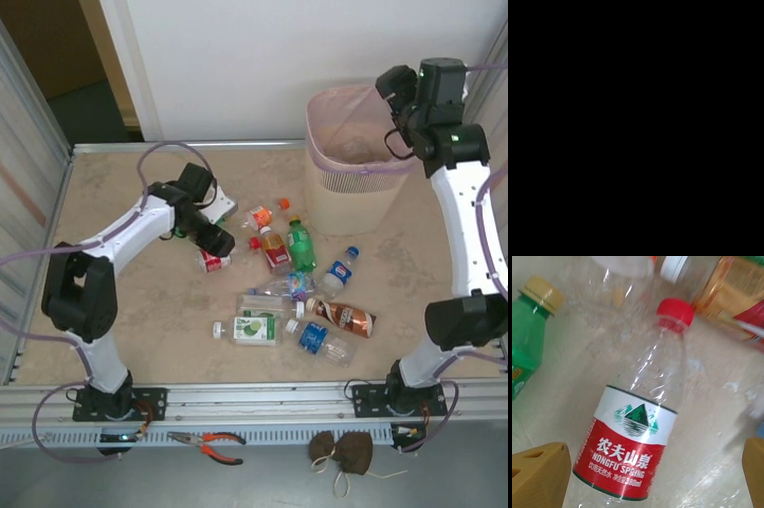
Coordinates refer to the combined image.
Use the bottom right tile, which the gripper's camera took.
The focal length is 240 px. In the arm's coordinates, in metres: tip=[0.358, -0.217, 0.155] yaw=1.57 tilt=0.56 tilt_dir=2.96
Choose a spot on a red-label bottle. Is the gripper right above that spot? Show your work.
Red-label bottle: pixel (633, 441)
Going straight down, the gripper lands at: (642, 423)
Offset right in the picture ≈ -0.006 m
Offset up in the picture ≈ -0.012 m
Picture right, in the arm's axes = (cos(yaw), sin(yaw)) = (cos(1.57), sin(1.57)) = (0.001, 1.000)
Picture up, in the arm's axes = (-sin(yaw), cos(yaw)) = (-1.000, 0.001)
Move = offset right × picture right + offset up × picture up = -0.006 × (0.001, 1.000) + (-0.012) × (-1.000, 0.001) = (0.012, -0.006) m
Target = tip + move = (0.358, -0.217) + (0.012, -0.006) = (0.370, -0.223) m
Distance to move = √(0.012² + (-0.006)²) = 0.013 m
Lined up (within 0.02 m)? 0.013 < 0.02, so yes
